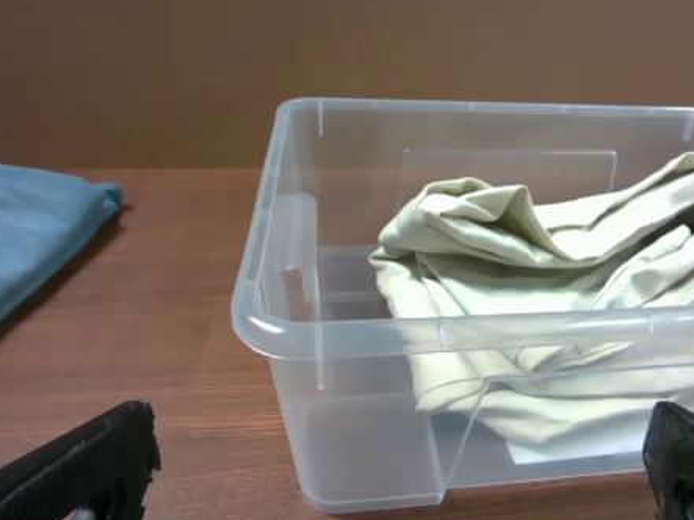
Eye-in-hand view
The lateral shift required before the jaws line up with the container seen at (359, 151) is 0.037 metres to the left.
The lateral correction needed for the cloth seen at (0, 220) is to the left.
The camera sees the container at a depth of 0.409 metres.
The forward distance from the fingertips along the gripper's pointing direction to the cloth seen at (0, 220) is 0.284 metres.
